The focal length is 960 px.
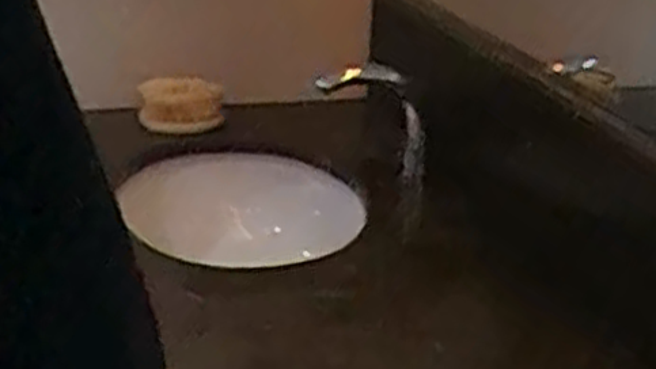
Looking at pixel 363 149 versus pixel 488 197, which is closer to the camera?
pixel 488 197

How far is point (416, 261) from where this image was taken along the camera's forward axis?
1341 mm

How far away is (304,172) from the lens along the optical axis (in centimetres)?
146.3

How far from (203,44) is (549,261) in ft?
2.319

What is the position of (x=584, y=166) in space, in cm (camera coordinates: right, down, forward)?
(27.5, -2.0, 103.1)

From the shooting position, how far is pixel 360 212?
1380 mm

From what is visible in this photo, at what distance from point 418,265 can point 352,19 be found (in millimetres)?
374

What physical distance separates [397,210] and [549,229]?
0.880ft

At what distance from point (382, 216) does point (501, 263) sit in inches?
8.69

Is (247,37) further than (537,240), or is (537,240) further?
(247,37)

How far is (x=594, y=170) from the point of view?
102.0 cm

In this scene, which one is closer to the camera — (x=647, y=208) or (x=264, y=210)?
(x=647, y=208)

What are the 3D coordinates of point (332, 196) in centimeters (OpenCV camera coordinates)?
(0.6, 1.7, 142.3)

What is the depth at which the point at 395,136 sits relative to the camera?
131.0 cm

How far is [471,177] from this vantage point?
3.976 ft

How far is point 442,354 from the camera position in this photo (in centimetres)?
134.5

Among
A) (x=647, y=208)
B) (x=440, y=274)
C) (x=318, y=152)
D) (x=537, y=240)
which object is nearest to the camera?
(x=647, y=208)

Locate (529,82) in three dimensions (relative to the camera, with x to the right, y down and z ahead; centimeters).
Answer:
(22.8, -11.6, 109.3)

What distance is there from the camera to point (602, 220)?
3.431ft

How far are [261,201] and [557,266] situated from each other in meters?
0.506

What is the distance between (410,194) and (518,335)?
0.238 metres

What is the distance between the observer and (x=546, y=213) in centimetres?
112.5

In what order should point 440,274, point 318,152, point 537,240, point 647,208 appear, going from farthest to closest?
point 318,152 > point 440,274 > point 537,240 > point 647,208
